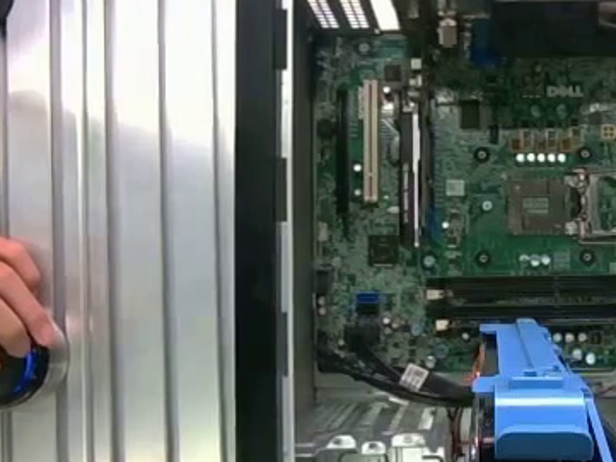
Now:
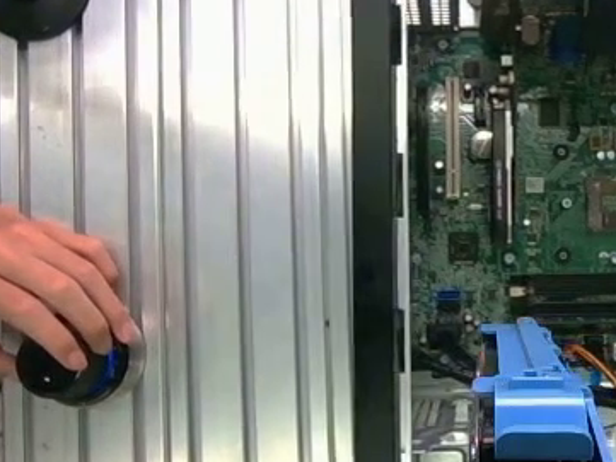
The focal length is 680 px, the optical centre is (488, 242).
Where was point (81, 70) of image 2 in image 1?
[5, 72]
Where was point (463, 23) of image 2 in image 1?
[383, 26]
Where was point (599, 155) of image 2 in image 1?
[519, 158]
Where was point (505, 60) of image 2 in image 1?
[415, 63]
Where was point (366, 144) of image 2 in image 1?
[250, 147]
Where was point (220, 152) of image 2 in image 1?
[144, 154]
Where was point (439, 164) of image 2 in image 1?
[357, 167]
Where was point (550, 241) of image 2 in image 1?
[470, 243]
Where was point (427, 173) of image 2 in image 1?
[346, 175]
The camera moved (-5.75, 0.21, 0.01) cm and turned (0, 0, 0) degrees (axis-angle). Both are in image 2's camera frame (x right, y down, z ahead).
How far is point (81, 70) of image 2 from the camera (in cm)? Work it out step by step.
Same point in image 1: (5, 72)
Lens distortion: too large to triangulate
Estimated depth ≈ 50.3 cm
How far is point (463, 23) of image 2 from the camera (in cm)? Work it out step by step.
Same point in image 1: (383, 26)
Lens distortion: small
With the camera's turn undone = (383, 26) rotated by (0, 0, 0) degrees = (383, 26)
Disparity in x = 383 - 463 = -80 px
Pixels from centre = 383 - 488 = -105 px
Depth = (focal length × move right - pixels from centre × move ahead) / disparity = (680 × (-5.75) - (-105) × 0.01) / (-80) = (-3910 - (-1.05)) / (-80) = -3908.95 / (-80) = 48.9 cm
